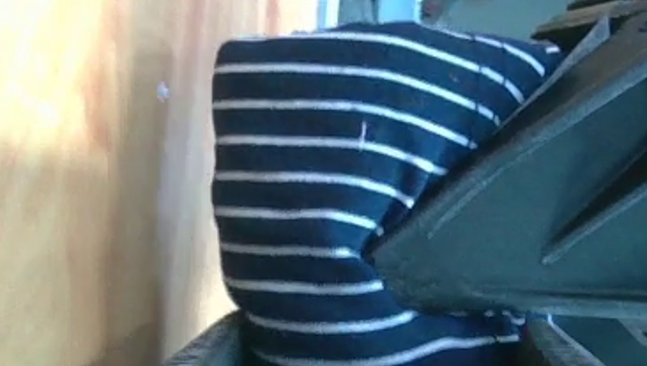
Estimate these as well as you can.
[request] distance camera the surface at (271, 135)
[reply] 4.9 inches
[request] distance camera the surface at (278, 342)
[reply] 5.0 inches
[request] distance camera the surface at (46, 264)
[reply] 4.2 inches
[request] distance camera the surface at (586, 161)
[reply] 5.3 inches
